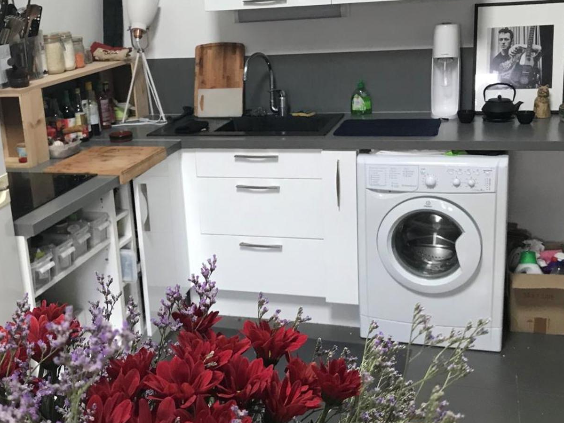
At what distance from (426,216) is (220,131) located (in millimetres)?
984

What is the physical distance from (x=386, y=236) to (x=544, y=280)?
0.72 metres

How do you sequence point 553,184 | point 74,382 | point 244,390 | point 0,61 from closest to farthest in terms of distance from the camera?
point 74,382
point 244,390
point 0,61
point 553,184

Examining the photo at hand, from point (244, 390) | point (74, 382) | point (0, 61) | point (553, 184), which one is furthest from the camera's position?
point (553, 184)

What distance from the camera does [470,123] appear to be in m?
3.33

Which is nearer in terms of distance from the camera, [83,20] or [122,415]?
[122,415]

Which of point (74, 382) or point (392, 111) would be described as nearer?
point (74, 382)

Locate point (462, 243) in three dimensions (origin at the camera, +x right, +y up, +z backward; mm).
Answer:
(712, -125, -3055)

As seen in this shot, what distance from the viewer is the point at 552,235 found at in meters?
3.63

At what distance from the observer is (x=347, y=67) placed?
12.0ft

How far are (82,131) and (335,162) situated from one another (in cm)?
115

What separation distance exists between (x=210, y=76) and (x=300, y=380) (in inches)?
126

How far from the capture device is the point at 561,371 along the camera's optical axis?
10.00 feet

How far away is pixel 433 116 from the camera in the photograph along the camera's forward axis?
137 inches

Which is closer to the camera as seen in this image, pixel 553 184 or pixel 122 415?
pixel 122 415

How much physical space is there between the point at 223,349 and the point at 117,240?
7.31 feet

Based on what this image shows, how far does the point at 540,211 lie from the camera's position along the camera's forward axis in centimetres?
362

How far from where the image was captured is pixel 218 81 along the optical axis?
3.73 meters

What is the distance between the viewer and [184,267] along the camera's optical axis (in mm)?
3426

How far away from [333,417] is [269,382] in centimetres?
10

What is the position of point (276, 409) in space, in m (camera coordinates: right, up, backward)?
(0.00, -0.17, -0.64)

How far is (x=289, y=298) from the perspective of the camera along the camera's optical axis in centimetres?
352

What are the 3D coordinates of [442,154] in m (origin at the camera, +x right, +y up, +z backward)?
(0.63, 0.23, -3.05)
